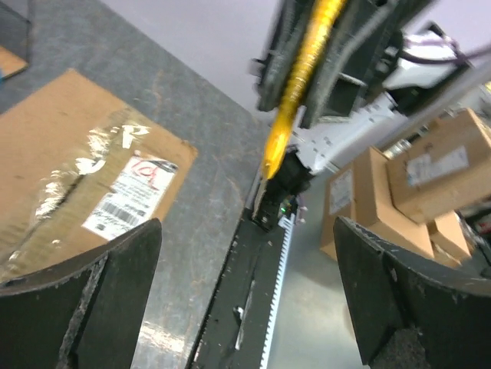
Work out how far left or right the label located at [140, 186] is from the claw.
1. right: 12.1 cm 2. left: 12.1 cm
2
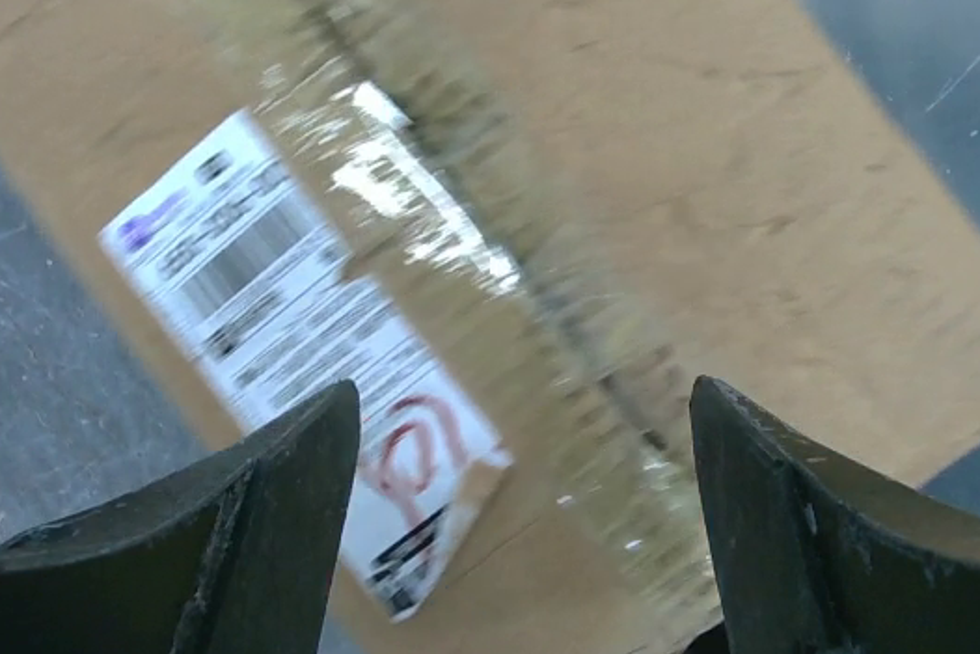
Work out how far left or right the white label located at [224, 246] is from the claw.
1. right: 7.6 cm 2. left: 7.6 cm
2
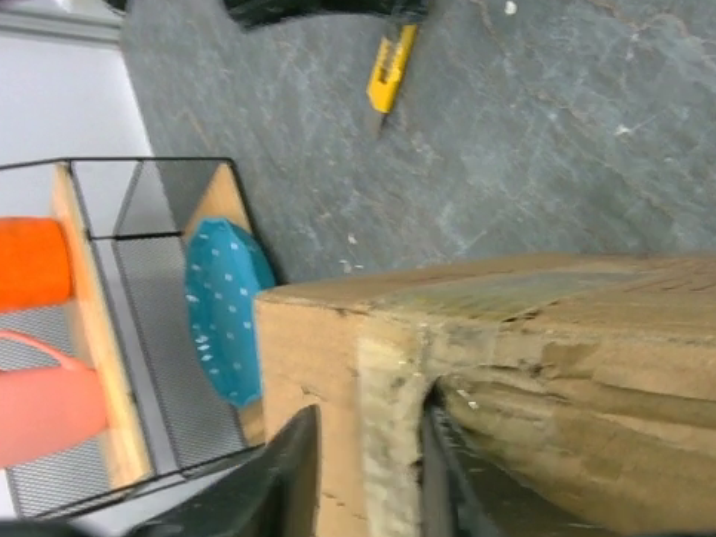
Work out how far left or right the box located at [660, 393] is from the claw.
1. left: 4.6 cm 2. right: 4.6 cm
2
